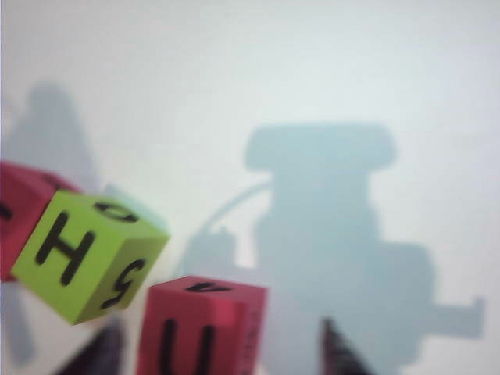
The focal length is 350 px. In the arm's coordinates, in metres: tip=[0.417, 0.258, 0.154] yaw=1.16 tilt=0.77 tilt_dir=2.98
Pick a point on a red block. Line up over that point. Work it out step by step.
Red block: at (28, 189)
Going straight down, the gripper lands at: (287, 288)
Gap right in the picture ≈ -0.134 m
Gap up in the picture ≈ 0.051 m
Picture right, in the arm's axes = (cos(yaw), sin(yaw)) = (cos(1.16), sin(1.16)) = (0.399, 0.917)
Picture up, in the arm's axes = (-sin(yaw), cos(yaw)) = (-0.917, 0.399)
Move = gap right × picture right + gap up × picture up = -0.134 × (0.399, 0.917) + 0.051 × (-0.917, 0.399) = (-0.100, -0.103) m
Target = tip + move = (0.417, 0.258) + (-0.100, -0.103) = (0.317, 0.155) m
Length of the move = √((-0.100)² + (-0.103)²) = 0.144 m
Already lined up (within 0.02 m)? 0.144 ≥ 0.02, so no
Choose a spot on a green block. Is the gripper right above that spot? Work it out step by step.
Green block: at (91, 251)
Going straight down, the gripper lands at: (287, 288)
Gap right in the picture ≈ -0.093 m
Gap up in the picture ≈ 0.018 m
Picture right, in the arm's axes = (cos(yaw), sin(yaw)) = (cos(1.16), sin(1.16)) = (0.399, 0.917)
Picture up, in the arm's axes = (-sin(yaw), cos(yaw)) = (-0.917, 0.399)
Move = gap right × picture right + gap up × picture up = -0.093 × (0.399, 0.917) + 0.018 × (-0.917, 0.399) = (-0.054, -0.078) m
Target = tip + move = (0.417, 0.258) + (-0.054, -0.078) = (0.363, 0.180) m
Length of the move = √((-0.054)² + (-0.078)²) = 0.095 m
Lined up (within 0.02 m)? 0.095 ≥ 0.02, so no
